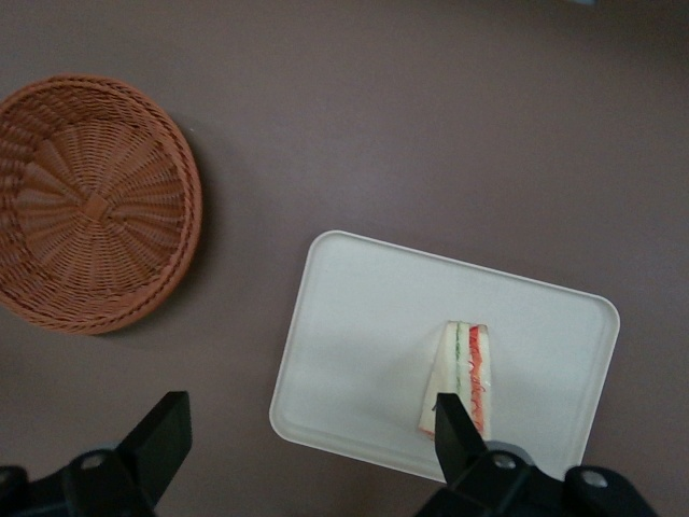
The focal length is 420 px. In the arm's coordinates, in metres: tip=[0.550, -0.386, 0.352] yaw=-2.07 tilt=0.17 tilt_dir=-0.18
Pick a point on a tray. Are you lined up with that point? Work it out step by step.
Tray: at (377, 301)
Going straight down, the gripper lands at: (351, 305)
Error right in the image ≈ 0.031 m
Error up in the image ≈ 0.006 m
Image right, in the arm's axes = (cos(yaw), sin(yaw)) = (cos(-2.07), sin(-2.07)) = (-0.479, -0.878)
Image up, in the arm's axes = (-sin(yaw), cos(yaw)) = (0.878, -0.479)
Move = error right × image right + error up × image up = 0.031 × (-0.479, -0.878) + 0.006 × (0.878, -0.479) = (-0.010, -0.030) m
Goal = tip + move = (0.550, -0.386) + (-0.010, -0.030) = (0.540, -0.416) m
Length of the move = √((-0.010)² + (-0.030)²) = 0.032 m
Lined up (within 0.02 m)? 0.032 ≥ 0.02, so no
